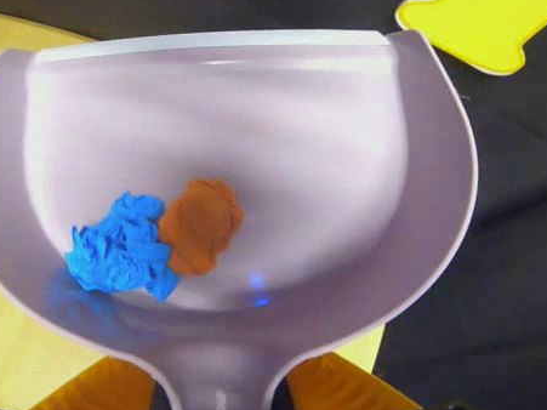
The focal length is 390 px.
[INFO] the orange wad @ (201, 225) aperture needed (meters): 0.031
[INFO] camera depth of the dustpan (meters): 0.162
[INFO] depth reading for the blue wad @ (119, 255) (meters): 0.143
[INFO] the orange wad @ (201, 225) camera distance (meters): 0.149
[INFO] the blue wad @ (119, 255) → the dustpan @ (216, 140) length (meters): 0.067
